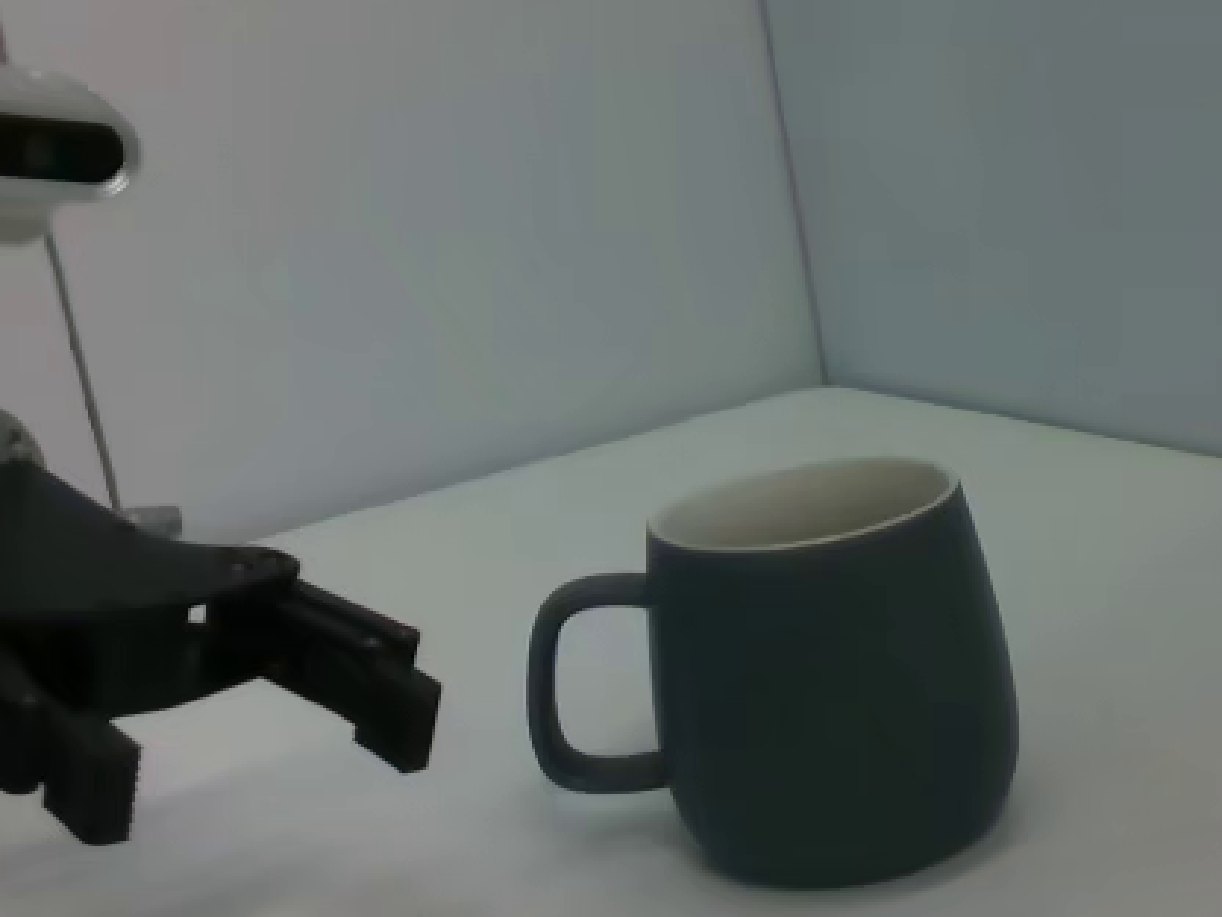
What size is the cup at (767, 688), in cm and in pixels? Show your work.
True size: about 13.6 cm
Edges: (530, 736), (1005, 641)
Apparent size = sqrt((1005 - 530)^2 + (736 - 641)^2) = 484 px
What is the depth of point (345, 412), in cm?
91.8
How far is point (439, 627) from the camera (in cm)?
69.4
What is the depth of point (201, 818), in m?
0.54
